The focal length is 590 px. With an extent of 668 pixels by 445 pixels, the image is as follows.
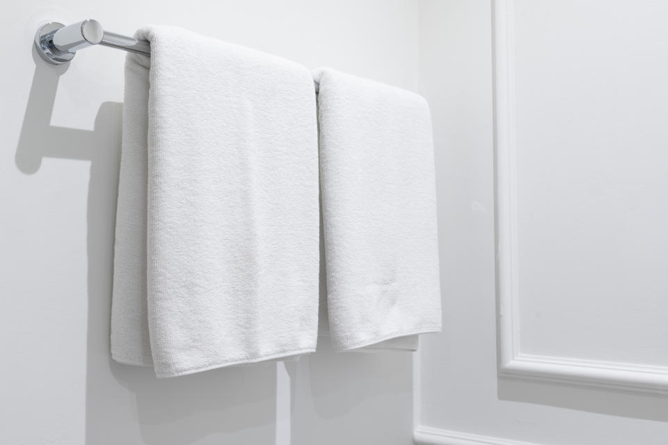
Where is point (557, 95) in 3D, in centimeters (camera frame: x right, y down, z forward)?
(42, -24, 112)

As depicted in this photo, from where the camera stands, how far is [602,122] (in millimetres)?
1068

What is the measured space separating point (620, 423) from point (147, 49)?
0.97 m

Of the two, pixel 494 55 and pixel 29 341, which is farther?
pixel 494 55

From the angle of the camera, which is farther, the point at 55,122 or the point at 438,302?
the point at 438,302

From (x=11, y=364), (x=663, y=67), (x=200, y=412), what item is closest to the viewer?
(x=11, y=364)

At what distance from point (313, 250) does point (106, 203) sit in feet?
0.89

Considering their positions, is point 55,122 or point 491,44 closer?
point 55,122

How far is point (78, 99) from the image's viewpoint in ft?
2.27

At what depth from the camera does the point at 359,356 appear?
1.11 m

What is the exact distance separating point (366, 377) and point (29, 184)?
706 mm

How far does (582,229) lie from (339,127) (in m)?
0.52

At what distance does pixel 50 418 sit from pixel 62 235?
0.20 meters

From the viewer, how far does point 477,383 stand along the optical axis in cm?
119

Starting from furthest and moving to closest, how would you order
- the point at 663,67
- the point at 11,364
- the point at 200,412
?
the point at 663,67
the point at 200,412
the point at 11,364

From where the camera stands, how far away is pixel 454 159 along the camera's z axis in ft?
4.03

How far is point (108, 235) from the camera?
28.2 inches

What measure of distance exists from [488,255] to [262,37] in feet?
1.96

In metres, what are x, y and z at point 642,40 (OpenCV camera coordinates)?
(0.54, -0.32, 1.04)

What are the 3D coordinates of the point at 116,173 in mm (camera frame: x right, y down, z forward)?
(-266, -60, 726)

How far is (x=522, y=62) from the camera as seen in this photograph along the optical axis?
1157 millimetres

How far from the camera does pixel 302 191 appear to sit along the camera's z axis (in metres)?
0.80

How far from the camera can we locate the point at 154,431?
2.50 ft
